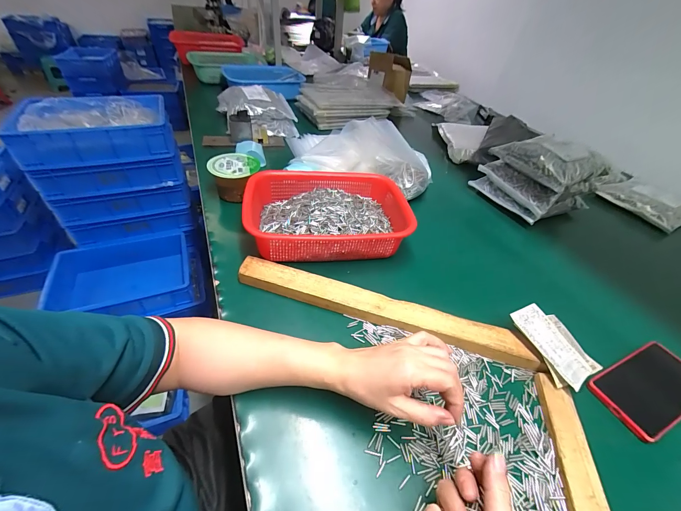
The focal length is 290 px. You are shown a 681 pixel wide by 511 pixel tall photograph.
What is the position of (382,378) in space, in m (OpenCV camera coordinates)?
(0.039, 0.115, 0.272)

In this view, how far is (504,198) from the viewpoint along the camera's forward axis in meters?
0.677

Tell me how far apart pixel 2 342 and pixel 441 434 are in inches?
14.93

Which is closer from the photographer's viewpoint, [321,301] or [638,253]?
[321,301]

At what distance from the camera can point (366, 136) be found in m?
0.617

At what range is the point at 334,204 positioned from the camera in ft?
1.760

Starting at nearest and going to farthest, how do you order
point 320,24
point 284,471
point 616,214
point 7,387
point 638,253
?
point 7,387 < point 284,471 < point 638,253 < point 616,214 < point 320,24

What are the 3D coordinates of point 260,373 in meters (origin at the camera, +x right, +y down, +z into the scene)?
(-0.085, 0.125, 0.310)

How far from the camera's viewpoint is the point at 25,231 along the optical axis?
108.6 centimetres

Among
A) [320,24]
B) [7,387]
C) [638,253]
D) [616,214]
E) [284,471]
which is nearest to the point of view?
[7,387]

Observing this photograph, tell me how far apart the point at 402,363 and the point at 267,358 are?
0.142 metres

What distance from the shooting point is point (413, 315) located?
16.37 inches

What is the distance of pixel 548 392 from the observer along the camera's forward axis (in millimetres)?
360

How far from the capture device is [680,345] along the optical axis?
0.451 m

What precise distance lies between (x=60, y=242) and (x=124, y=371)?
1524 millimetres

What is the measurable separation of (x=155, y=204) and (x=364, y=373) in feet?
3.521

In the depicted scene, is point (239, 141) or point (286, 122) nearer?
point (239, 141)

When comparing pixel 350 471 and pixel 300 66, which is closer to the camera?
pixel 350 471

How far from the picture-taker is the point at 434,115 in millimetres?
1150

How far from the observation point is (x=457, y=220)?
64.3cm

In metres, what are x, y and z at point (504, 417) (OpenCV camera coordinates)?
(0.194, 0.192, 0.345)

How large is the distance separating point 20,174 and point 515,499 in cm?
171.8

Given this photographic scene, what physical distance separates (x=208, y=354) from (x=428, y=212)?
1.727 feet
